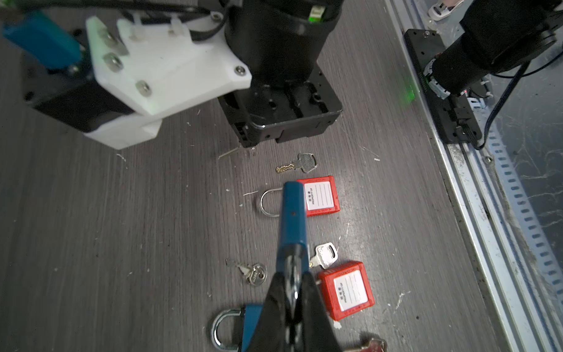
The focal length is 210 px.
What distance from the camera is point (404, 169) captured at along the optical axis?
27.6cm

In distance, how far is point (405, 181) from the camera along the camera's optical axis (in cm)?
27.2

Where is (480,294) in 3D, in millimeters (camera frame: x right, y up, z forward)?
(246, -136, 248)

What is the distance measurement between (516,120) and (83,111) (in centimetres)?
55.3

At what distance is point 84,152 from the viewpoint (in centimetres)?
22.0

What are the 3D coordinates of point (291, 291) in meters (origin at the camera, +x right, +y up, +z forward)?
(0.004, -0.040, 0.079)

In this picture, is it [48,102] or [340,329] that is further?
[340,329]

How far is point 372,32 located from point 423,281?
0.359 meters

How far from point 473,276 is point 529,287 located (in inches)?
3.23

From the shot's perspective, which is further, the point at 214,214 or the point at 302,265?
the point at 214,214

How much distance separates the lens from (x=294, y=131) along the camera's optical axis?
0.407 ft

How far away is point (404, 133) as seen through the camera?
292 millimetres

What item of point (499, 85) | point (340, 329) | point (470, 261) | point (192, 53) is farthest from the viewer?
point (499, 85)

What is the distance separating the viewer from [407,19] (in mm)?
357

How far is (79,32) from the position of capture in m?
0.095

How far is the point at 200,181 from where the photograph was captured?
230mm

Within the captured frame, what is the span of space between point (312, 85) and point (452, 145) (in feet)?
0.961

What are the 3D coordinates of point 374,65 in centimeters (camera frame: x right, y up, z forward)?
(14.9, 16.5, 31.7)

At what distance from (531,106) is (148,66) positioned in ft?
1.897

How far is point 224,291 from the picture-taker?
207mm

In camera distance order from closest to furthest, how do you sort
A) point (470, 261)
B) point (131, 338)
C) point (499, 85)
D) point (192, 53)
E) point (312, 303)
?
point (312, 303) < point (192, 53) < point (131, 338) < point (470, 261) < point (499, 85)

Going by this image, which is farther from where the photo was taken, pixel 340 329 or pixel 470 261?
pixel 470 261

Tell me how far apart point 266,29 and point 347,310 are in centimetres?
22.3
